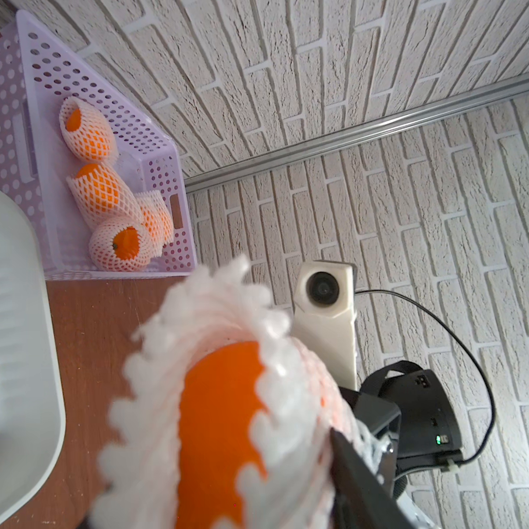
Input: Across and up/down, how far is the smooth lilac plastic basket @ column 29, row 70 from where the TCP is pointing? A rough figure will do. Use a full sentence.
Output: Relative to where the gripper currently aims, the smooth lilac plastic basket @ column 29, row 70 lies 0.21 m left and 0.12 m up.
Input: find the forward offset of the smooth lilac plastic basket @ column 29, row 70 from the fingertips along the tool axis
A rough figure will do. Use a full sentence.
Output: For the fingertips to be even with the smooth lilac plastic basket @ column 29, row 70, the arm must advance 0.28 m.
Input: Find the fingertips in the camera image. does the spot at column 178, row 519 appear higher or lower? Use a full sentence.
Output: The spot at column 178, row 519 is lower in the camera image.
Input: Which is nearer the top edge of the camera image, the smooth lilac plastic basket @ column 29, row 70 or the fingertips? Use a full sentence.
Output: The smooth lilac plastic basket @ column 29, row 70 is nearer the top of the camera image than the fingertips.
